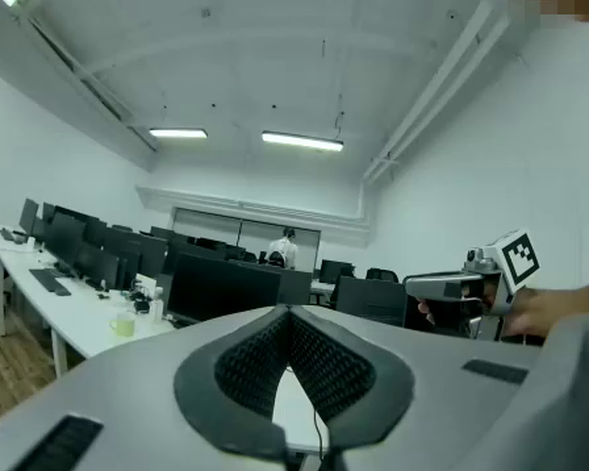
Need depth of the surface at (234,28) from the camera. (in feet) Format: JSON
Answer:
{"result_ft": 4.5}
farther from camera: the surface at (296,29) or the surface at (212,240)? Format: JSON
Answer:
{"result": "surface at (212,240)"}
I'm wondering how far the surface at (246,126) is from the surface at (321,270). (in feet) Format: JSON
Answer:
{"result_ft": 10.0}
Tell me how much more distant the surface at (246,126) is than the surface at (329,109). (in feet) Format: JSON
Answer:
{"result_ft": 2.0}
In this picture, how far from the camera is the surface at (321,270)? (in feet) Format: JSON
Answer:
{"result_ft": 12.8}
